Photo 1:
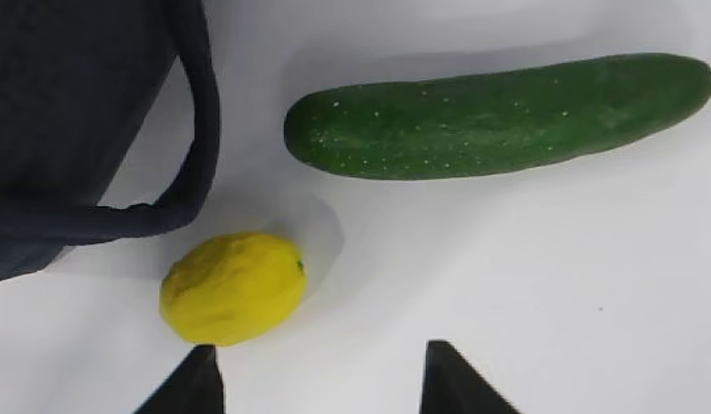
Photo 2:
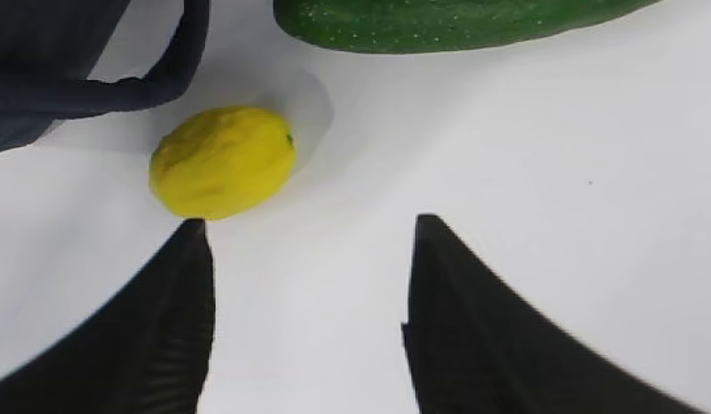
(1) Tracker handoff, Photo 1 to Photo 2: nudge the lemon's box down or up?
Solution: up
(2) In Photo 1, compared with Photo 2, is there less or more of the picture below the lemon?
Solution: less
